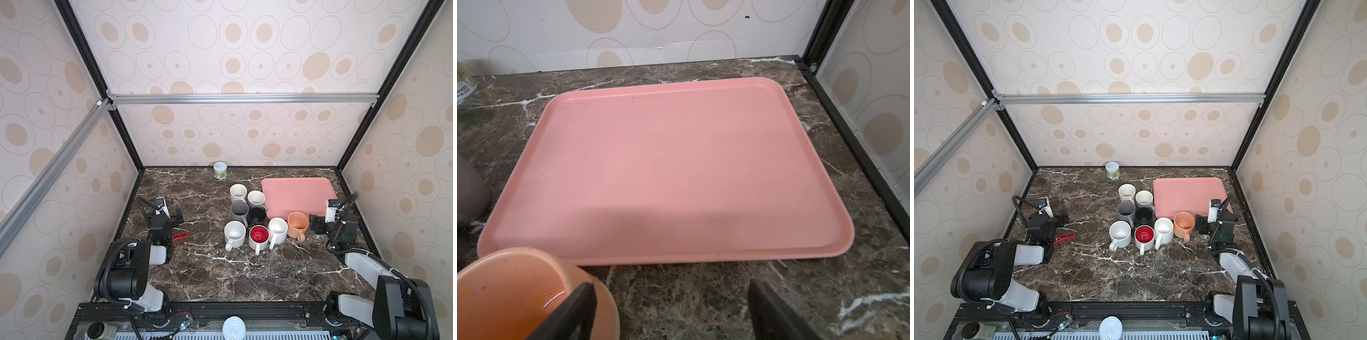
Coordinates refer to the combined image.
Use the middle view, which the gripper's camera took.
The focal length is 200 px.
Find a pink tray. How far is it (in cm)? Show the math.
Pixel: (665, 160)
Edges: (509, 177), (823, 166)
Size in pixels = √((823 - 509)² + (177 - 166)²) = 314 px
Real size ≈ 38.0 cm
Distance = focal length × real size / size in pixels = 200 × 38.0 / 314 = 24.2 cm
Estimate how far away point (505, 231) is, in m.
0.224
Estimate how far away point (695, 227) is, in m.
0.211
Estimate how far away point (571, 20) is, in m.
0.387
